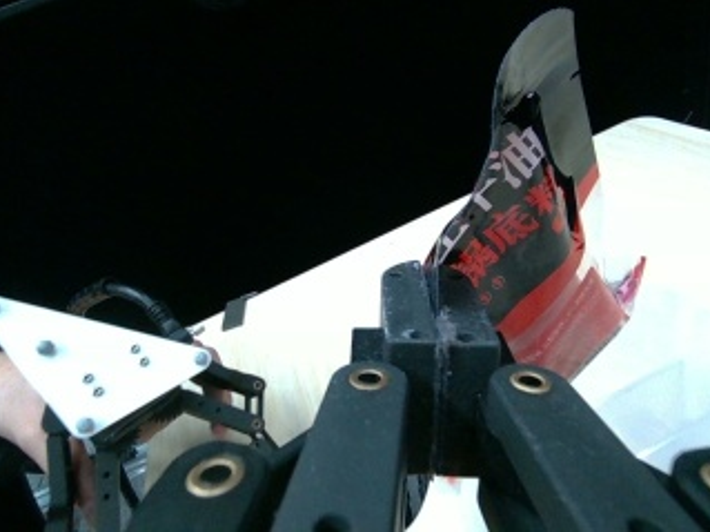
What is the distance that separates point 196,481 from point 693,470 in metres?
0.06

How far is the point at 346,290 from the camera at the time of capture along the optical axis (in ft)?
1.51

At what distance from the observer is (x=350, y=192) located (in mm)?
1091

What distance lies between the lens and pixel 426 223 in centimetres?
50.9

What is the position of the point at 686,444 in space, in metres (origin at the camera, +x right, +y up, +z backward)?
(0.141, -0.076, -0.198)

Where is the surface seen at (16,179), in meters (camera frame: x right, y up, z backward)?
(-0.637, 0.164, -0.929)

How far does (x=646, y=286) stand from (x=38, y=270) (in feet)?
3.67

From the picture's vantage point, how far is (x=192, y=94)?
92.5 cm

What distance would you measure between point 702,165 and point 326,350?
1.251 feet

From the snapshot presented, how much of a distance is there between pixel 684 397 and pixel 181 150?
3.085ft

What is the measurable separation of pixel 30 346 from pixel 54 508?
0.292 feet

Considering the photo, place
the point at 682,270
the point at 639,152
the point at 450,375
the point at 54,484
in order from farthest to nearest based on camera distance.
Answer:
1. the point at 639,152
2. the point at 682,270
3. the point at 54,484
4. the point at 450,375

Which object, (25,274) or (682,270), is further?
(25,274)

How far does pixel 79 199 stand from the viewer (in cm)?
96.9

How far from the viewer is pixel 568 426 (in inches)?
2.35

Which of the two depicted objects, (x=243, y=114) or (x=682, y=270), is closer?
(x=682, y=270)

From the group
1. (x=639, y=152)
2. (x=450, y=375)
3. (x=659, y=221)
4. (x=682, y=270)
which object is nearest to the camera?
(x=450, y=375)

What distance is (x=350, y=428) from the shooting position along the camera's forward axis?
0.06m

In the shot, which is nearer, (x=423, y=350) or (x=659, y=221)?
(x=423, y=350)

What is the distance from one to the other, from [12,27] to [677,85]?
1.40 metres

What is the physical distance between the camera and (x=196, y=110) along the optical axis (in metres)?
0.94

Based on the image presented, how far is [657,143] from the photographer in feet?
1.58

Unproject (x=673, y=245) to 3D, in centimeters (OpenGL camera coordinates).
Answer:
(24.8, 1.6, -36.5)
